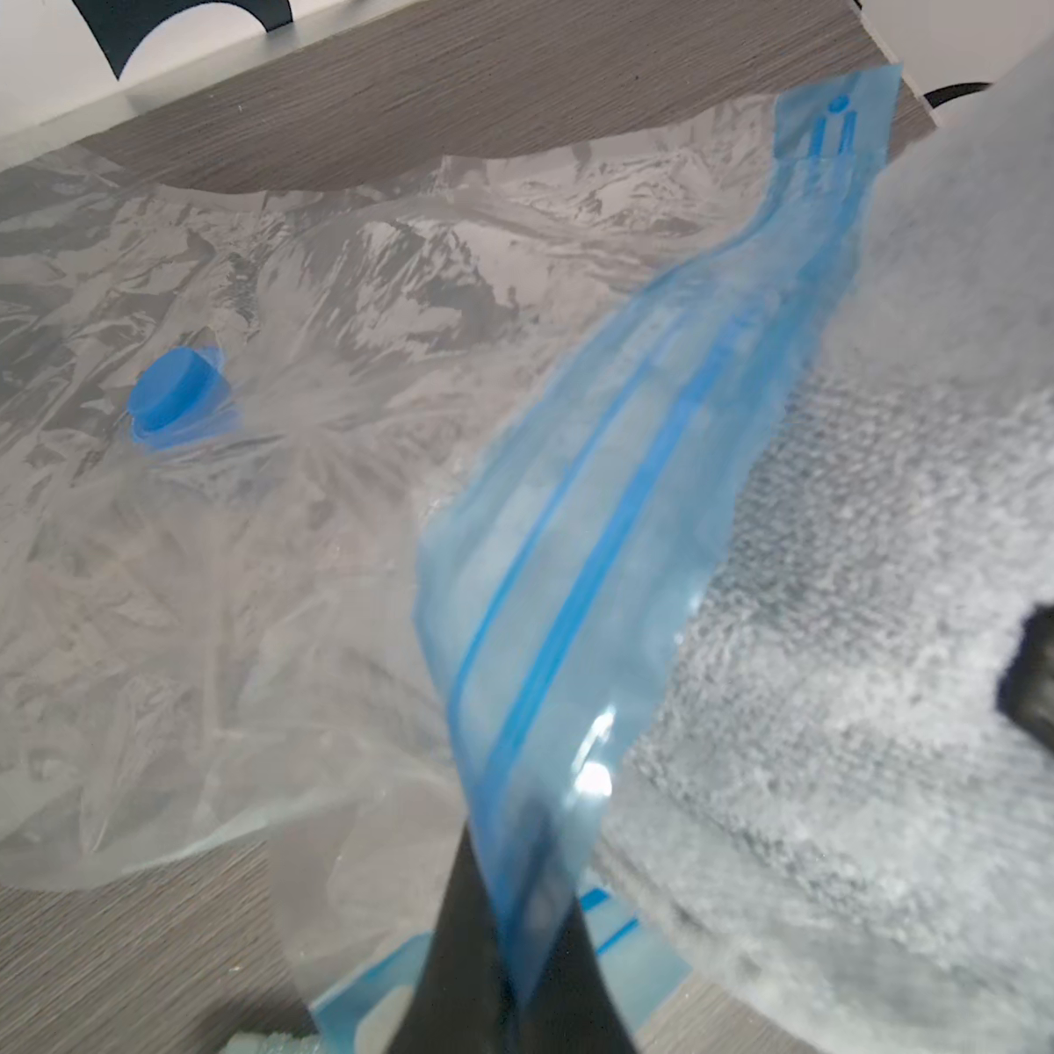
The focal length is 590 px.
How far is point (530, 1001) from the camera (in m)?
0.061
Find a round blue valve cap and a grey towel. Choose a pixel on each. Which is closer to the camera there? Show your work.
Round blue valve cap: at (172, 398), depth: about 31.0 cm
Grey towel: at (1007, 364), depth: about 7.2 cm
Depths: 7.2 < 31.0
Closer: grey towel
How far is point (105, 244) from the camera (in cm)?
34.0
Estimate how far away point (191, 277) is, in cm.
34.0
